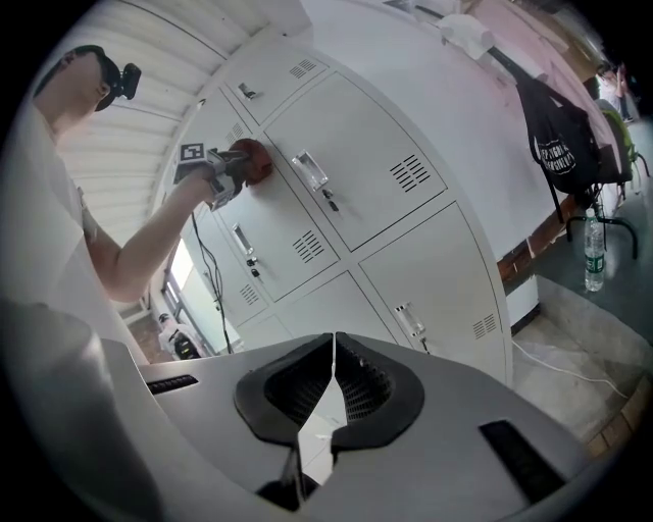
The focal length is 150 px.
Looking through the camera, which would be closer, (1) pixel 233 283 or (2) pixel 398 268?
(2) pixel 398 268

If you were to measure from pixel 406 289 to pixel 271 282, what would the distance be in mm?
370

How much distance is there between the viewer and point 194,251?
539mm

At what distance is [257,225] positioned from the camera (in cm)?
41.2

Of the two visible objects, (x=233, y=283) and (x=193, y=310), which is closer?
(x=233, y=283)

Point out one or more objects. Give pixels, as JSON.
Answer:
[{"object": "black bag", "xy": [558, 143]}]

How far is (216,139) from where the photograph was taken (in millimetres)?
391

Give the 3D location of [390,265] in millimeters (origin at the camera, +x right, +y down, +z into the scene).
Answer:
(136, 13, 337)

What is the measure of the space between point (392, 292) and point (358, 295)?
0.08m

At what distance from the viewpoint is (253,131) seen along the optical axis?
349 millimetres

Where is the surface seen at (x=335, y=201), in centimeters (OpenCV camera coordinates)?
(1.1, -13.3, 33.8)

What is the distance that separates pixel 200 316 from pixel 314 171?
3.07 m

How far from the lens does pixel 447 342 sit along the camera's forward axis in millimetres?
336

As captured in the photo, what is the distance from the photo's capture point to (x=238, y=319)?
0.54 m

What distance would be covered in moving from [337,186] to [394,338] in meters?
0.42

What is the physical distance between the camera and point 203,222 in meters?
0.48

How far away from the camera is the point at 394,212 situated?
308 mm

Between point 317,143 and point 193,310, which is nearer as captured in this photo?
point 317,143
